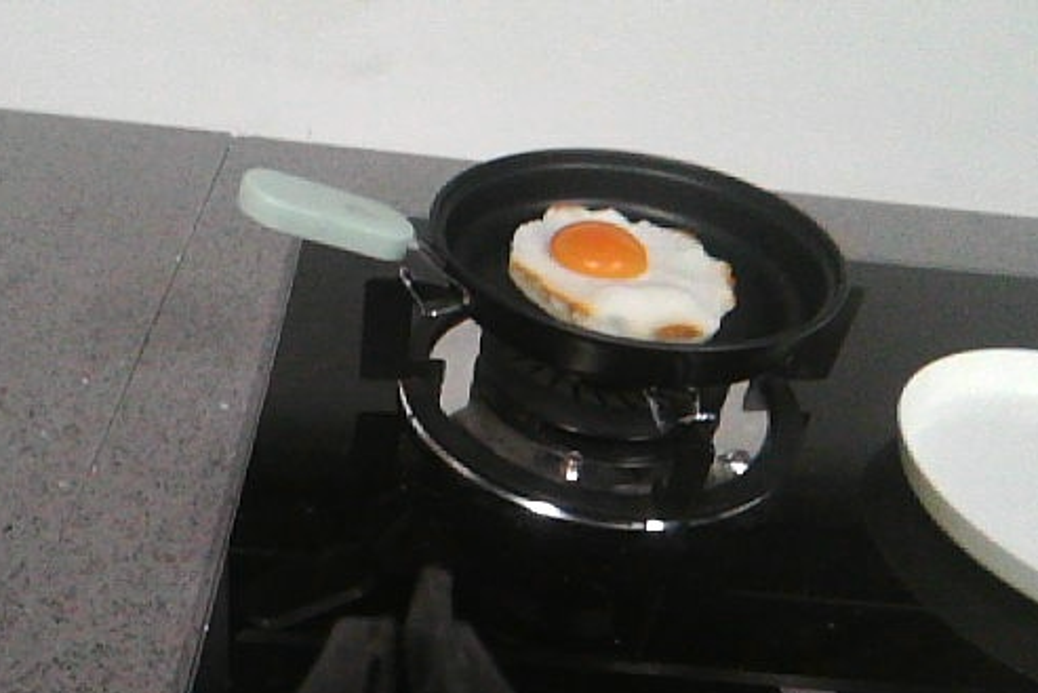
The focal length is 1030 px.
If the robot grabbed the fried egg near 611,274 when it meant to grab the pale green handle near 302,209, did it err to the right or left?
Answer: Right
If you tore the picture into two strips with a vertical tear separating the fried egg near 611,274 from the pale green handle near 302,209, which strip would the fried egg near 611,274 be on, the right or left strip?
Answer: Right
